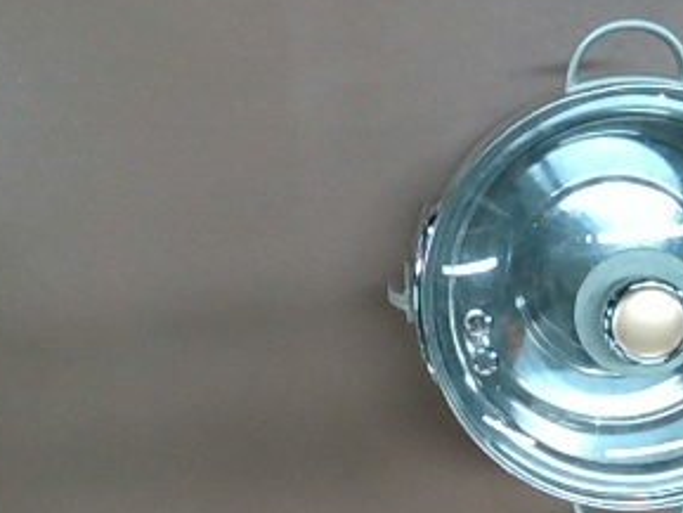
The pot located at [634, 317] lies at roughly 44.5 centimeters from the camera.
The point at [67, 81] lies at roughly 66.9 centimeters from the camera.
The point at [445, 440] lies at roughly 65.3 centimeters from the camera.
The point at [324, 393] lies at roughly 66.4 centimeters from the camera.
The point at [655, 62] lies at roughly 59.6 centimeters from the camera.
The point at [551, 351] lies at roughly 57.9 centimeters from the camera.
